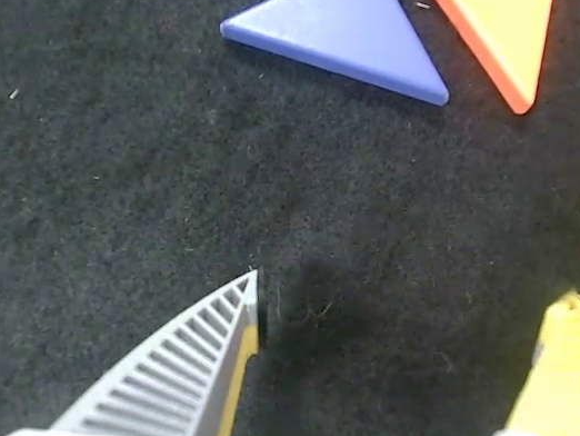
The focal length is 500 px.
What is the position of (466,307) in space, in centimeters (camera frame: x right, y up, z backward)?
(4.7, -2.4, -13.6)

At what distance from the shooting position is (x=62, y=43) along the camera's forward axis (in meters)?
0.15

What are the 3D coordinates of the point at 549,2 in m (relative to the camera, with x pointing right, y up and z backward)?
(0.069, 0.058, -0.135)

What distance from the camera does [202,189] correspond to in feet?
0.47

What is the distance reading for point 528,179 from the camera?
5.47 inches

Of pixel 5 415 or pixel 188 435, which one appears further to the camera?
pixel 5 415

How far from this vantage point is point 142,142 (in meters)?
0.14

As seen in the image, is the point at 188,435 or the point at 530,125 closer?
the point at 188,435

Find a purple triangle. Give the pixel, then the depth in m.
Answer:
(345, 27), 0.136 m

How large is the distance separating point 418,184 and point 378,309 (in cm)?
3.6

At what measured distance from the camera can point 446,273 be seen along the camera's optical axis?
0.450 feet

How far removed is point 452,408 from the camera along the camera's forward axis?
0.13 meters

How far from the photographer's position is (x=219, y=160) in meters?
0.14

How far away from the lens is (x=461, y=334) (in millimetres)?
136

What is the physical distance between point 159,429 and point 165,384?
0.01m

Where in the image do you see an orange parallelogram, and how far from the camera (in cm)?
[495,16], 13.5 cm

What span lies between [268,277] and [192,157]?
0.131 ft

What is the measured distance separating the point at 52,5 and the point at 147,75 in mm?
36
